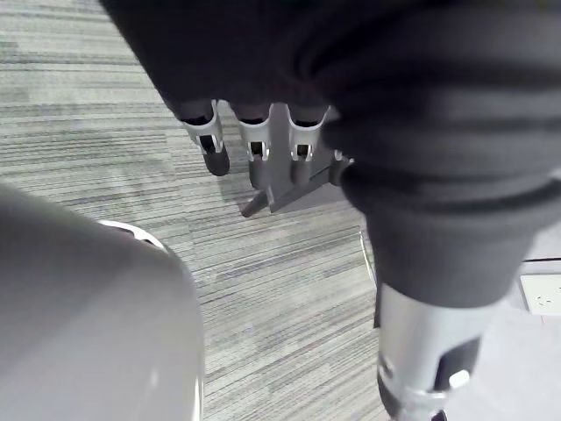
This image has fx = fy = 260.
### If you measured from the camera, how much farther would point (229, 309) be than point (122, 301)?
approx. 0.473 m

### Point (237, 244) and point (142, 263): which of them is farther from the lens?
point (237, 244)

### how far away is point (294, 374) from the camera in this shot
approx. 0.645 m

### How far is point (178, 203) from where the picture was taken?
approx. 0.563 m

